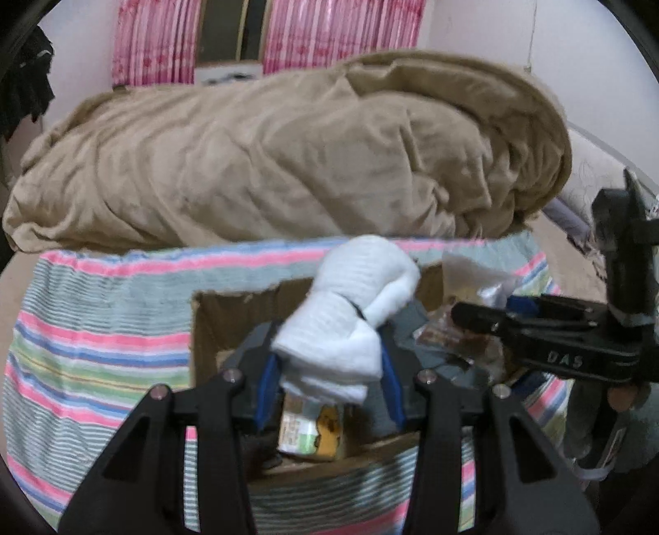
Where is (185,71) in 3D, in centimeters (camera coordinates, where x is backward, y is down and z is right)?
(-152.2, -179.9, -130.7)

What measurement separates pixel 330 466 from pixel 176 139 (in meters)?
0.41

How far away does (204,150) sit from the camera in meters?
0.28

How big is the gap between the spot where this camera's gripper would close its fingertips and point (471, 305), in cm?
10.3

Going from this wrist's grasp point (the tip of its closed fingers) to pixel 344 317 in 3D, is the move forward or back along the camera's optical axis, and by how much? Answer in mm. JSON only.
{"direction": "back", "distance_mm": 32}

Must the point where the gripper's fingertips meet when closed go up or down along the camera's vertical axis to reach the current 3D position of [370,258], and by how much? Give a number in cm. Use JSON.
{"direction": "up", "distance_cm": 3.8}

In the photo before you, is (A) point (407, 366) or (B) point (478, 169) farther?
(B) point (478, 169)

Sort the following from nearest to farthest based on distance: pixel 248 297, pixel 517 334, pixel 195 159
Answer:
pixel 517 334, pixel 248 297, pixel 195 159

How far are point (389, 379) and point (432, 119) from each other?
0.36 meters

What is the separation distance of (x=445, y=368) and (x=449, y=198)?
0.920 feet

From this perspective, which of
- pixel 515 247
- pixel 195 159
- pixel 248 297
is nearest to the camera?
pixel 248 297

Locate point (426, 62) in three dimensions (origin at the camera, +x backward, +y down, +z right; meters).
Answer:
(-0.293, -0.338, 0.163)

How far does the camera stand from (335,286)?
112 mm

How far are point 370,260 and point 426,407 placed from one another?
7.1cm

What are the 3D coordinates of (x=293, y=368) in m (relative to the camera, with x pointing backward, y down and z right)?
(-0.094, 0.040, -0.013)

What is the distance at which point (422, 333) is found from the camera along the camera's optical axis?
17.1 cm

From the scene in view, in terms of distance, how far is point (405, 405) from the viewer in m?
0.07

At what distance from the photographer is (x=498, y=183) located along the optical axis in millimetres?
343

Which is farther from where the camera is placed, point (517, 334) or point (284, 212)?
point (284, 212)

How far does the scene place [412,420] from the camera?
64 mm

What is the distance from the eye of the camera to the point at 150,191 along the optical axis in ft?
0.83

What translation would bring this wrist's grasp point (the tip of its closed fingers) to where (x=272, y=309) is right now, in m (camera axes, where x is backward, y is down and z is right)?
(-0.051, -0.003, -0.040)

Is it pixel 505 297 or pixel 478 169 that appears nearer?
pixel 505 297

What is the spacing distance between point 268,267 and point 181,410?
0.642 feet

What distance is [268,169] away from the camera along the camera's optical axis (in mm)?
276

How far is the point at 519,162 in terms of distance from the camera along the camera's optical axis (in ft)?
1.05

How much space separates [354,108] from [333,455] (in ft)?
1.22
